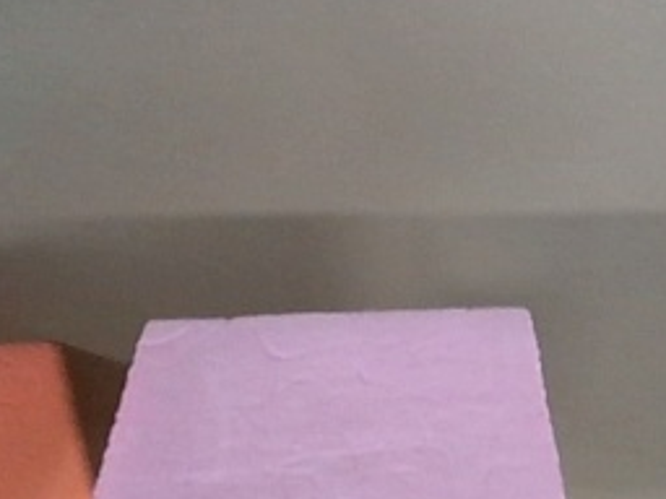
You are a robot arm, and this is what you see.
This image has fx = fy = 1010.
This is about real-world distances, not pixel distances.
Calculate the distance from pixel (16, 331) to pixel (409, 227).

Around 10.1 centimetres.

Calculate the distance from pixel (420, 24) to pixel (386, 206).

Around 4.3 centimetres.

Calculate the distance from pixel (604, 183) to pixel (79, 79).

Around 11.9 centimetres.

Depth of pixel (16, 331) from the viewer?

It's about 25.5 centimetres away.

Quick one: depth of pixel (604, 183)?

Roughly 22.2 centimetres from the viewpoint.

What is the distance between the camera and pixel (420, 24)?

Close to 21.2 centimetres.

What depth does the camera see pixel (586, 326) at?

23.8 centimetres or so.

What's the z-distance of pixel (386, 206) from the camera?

Roughly 23.1 centimetres.

